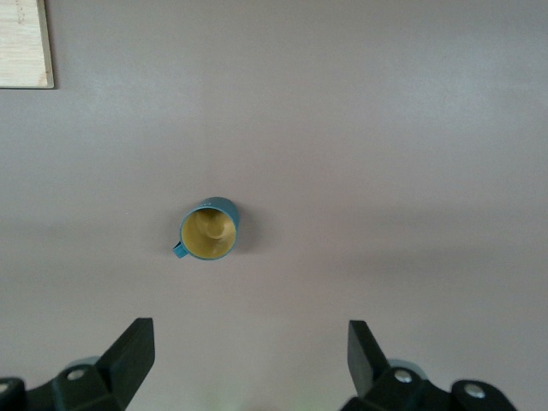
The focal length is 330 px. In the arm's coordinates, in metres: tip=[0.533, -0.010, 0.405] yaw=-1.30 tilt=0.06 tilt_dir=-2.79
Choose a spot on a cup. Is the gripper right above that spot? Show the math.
Cup: at (208, 231)
Spot straight below the gripper: (266, 199)
Error right in the image ≈ -0.101 m
Error up in the image ≈ -0.053 m
Image right, in the arm's axes = (cos(yaw), sin(yaw)) = (cos(-1.30), sin(-1.30)) = (0.267, -0.964)
Image up, in the arm's axes = (-sin(yaw), cos(yaw)) = (0.964, 0.267)
Move = error right × image right + error up × image up = -0.101 × (0.267, -0.964) + (-0.053) × (0.964, 0.267) = (-0.078, 0.083) m
Target = tip + move = (0.533, -0.010) + (-0.078, 0.083) = (0.455, 0.073) m
Length of the move = √((-0.078)² + 0.083²) = 0.114 m
Lined up (within 0.02 m)? 0.114 ≥ 0.02, so no
